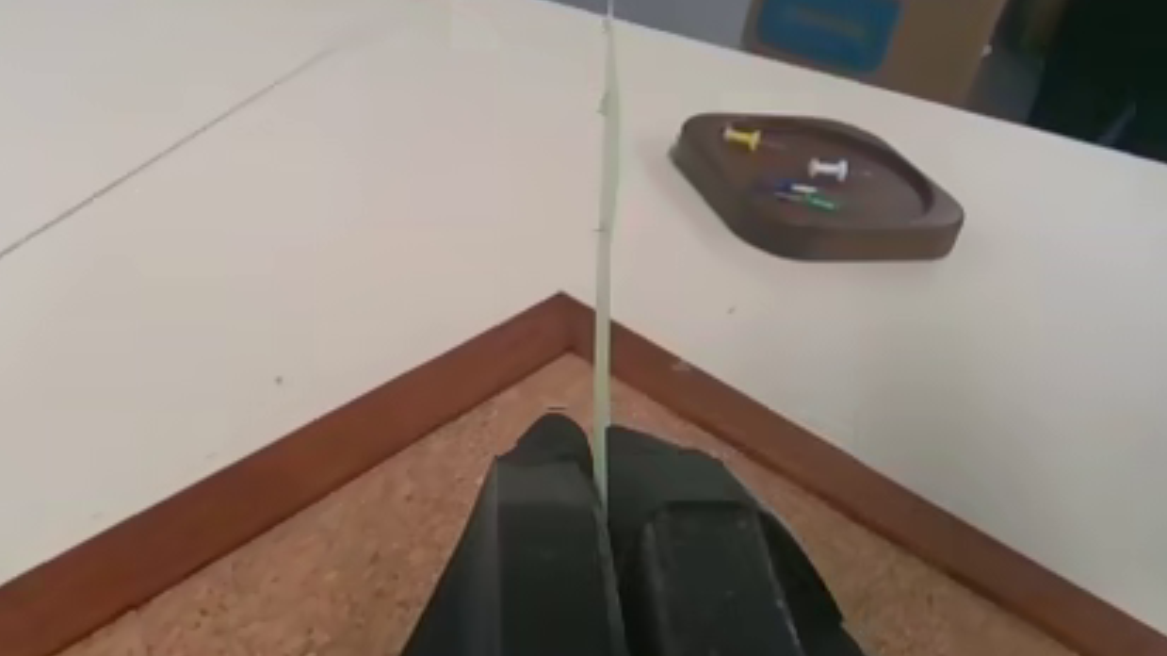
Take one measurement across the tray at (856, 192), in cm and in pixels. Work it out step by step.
Actual size ~ 9.8 cm
Edge pixels: (688, 180), (953, 199)
Apparent size = sqrt((953 - 688)**2 + (199 - 180)**2) = 266 px
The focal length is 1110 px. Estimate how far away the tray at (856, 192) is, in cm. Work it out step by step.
Distance = focal length * actual size / apparent size = 1110 * 9.8 / 266 = 40.9 cm
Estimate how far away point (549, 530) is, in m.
0.072
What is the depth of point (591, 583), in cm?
6.7
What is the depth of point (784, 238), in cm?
37.0
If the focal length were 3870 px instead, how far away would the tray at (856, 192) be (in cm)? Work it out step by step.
Distance = focal length * actual size / apparent size = 3870 * 9.8 / 266 = 142.6 cm
